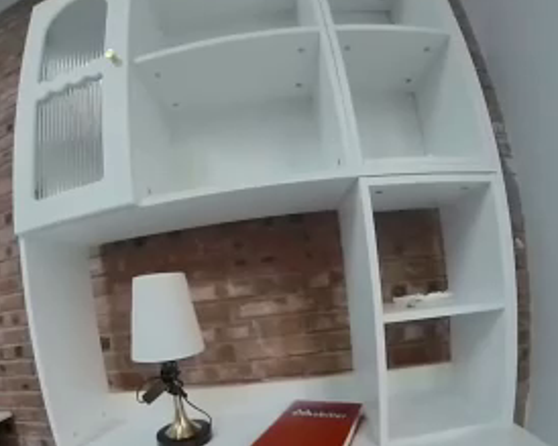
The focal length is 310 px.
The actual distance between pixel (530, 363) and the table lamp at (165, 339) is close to 109 centimeters.
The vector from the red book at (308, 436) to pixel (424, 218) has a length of 67 centimeters.
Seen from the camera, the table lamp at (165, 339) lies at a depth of 54 centimeters.
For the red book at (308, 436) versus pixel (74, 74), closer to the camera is the red book at (308, 436).
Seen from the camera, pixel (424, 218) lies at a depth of 86 centimeters.
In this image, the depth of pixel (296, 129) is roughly 84 centimeters.
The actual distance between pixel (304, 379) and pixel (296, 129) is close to 66 centimeters.
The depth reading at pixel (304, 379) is 71 centimeters.
